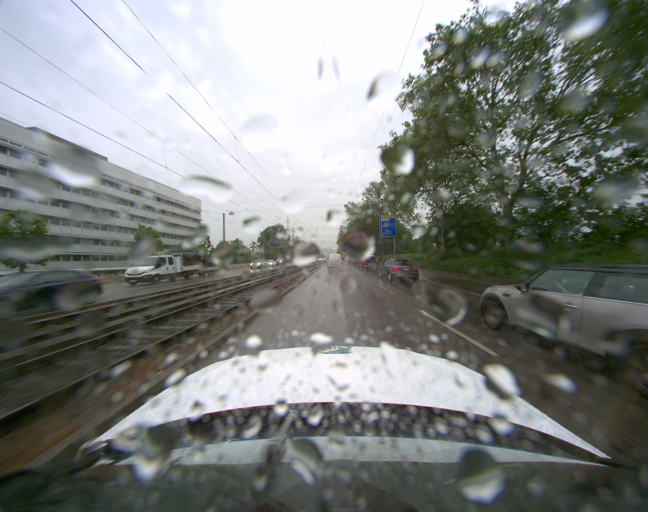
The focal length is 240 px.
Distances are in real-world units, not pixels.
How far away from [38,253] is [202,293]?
74.9ft

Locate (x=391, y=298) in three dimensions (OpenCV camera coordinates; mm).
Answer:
(2255, 1569, 8746)

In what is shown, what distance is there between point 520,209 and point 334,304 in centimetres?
1292

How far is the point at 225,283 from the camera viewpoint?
17.0 m

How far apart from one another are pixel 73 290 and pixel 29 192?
2080 inches

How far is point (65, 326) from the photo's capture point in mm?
6591

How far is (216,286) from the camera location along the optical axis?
15183mm

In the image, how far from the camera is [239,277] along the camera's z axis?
2221 centimetres

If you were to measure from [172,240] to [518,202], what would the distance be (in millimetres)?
87016

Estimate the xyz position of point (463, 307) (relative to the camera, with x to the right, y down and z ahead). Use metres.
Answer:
(4.02, 1.55, 7.23)

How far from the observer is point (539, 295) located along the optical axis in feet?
12.8

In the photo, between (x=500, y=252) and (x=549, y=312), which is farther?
(x=500, y=252)

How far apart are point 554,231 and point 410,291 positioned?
8.44 meters

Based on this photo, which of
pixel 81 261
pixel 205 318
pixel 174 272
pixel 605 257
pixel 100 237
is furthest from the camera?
pixel 100 237

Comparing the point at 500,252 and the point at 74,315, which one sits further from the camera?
the point at 500,252

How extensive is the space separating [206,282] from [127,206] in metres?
62.4

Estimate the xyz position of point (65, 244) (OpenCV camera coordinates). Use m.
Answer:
(-51.18, -1.87, 47.25)

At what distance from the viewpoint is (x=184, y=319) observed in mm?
7056

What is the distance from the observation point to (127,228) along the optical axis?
199 ft

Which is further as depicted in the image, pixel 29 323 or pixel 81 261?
pixel 81 261

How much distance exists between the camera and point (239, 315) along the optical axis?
255 inches

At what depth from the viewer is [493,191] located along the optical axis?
66.8 feet

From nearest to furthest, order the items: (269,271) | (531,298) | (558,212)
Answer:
(531,298)
(558,212)
(269,271)
